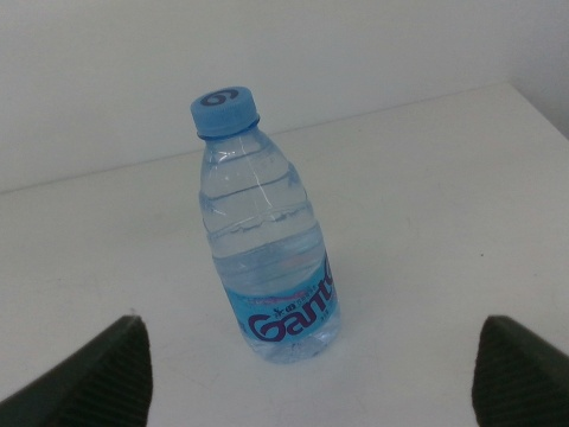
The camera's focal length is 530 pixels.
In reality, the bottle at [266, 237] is 6.1 cm wide.
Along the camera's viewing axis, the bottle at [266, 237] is 28.3 cm out.
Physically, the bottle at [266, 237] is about 16.2 cm in length.
